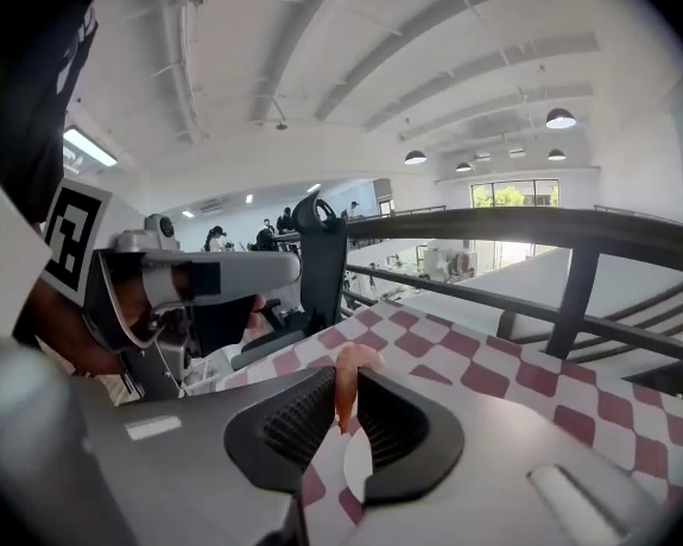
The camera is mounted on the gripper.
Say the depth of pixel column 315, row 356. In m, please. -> ~0.421 m
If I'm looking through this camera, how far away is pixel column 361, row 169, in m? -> ~4.435 m
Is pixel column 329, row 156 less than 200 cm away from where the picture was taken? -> no
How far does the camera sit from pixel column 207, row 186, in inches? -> ~118.7 in
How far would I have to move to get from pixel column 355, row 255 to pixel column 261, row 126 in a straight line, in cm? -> ~400.7 cm
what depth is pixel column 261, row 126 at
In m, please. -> ~3.000 m
